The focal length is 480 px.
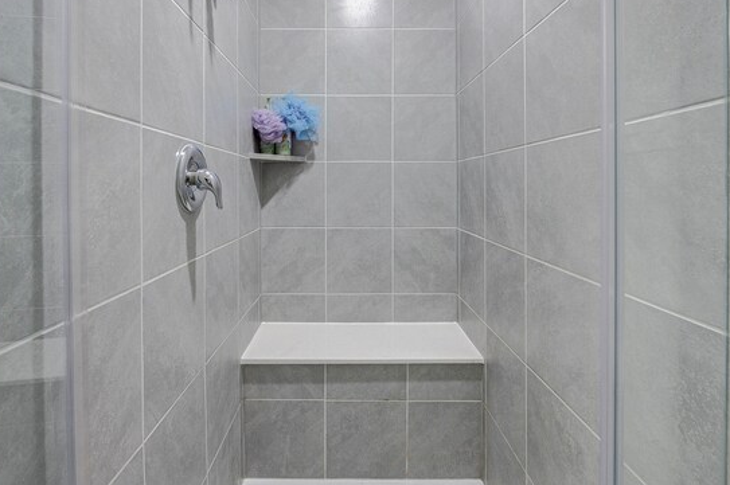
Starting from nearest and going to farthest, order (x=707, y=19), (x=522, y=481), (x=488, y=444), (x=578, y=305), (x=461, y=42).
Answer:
(x=707, y=19) < (x=578, y=305) < (x=522, y=481) < (x=488, y=444) < (x=461, y=42)

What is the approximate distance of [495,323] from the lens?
1450mm

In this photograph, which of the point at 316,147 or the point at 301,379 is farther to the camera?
the point at 316,147

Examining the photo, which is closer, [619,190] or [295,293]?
[619,190]

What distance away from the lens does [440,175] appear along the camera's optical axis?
2.01 meters

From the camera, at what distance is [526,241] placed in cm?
117

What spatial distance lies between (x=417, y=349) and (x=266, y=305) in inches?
27.0

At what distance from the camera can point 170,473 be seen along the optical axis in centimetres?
92

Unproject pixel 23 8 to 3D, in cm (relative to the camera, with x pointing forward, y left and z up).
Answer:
(36, 26, 18)

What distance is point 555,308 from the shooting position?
1.00 meters

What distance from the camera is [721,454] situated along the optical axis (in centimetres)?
43

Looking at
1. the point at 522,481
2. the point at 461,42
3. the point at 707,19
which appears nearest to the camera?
the point at 707,19

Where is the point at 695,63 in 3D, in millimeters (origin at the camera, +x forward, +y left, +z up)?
(428, -298, 161)

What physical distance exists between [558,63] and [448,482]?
1.37 metres

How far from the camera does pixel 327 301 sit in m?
2.03

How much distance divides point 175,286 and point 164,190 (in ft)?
0.64

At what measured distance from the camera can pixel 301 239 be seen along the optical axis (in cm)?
201

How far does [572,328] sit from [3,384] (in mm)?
887

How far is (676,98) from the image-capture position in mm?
435

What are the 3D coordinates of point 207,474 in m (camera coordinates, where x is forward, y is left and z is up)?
(1.17, 0.38, -0.57)

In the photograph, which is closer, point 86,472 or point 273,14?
point 86,472

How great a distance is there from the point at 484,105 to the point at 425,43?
0.60 metres

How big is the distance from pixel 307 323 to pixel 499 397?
0.89 m
